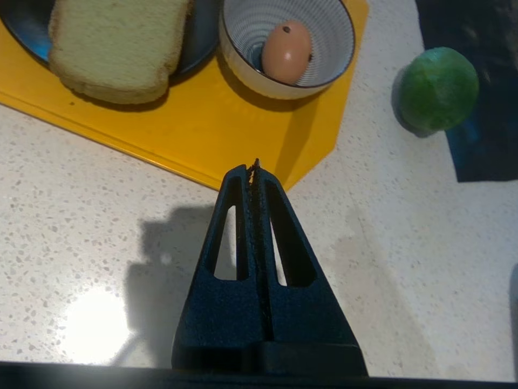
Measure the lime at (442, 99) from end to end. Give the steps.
Real size ≈ 7.1 cm
Endpoints: (410, 63), (462, 122)
Size in the image = √((462 - 410)² + (122 - 63)²) = 79 px
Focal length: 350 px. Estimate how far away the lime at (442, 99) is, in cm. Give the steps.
Depth = focal length · real size / size in the image = 350 · 7.1 / 79 = 31.5 cm
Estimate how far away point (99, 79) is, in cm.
25.0
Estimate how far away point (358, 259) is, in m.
0.30
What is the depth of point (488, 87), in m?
0.38
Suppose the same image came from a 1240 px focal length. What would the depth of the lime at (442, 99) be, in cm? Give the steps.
Depth = focal length · real size / size in the image = 1240 · 7.1 / 79 = 111.4 cm
